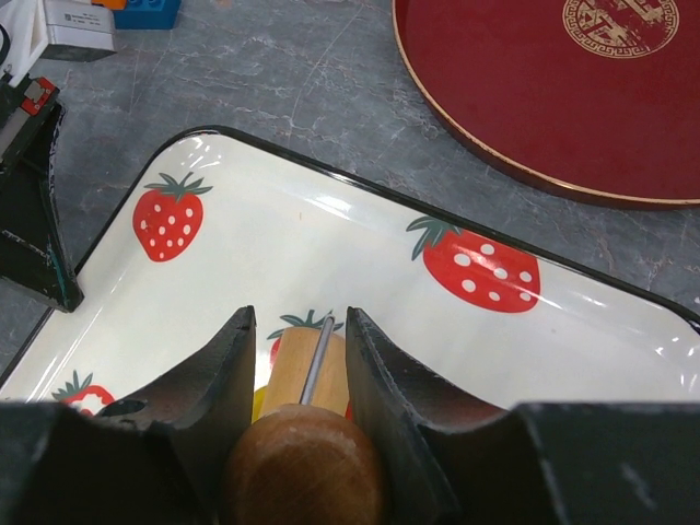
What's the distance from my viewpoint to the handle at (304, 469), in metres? 0.081 metres
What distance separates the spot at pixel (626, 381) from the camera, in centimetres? 25.4 centimetres
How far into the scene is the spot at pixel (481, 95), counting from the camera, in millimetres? 318 millimetres
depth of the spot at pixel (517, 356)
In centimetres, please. 26.3 centimetres
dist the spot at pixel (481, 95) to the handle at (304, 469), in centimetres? 29.3 centimetres
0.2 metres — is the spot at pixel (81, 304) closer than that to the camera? no
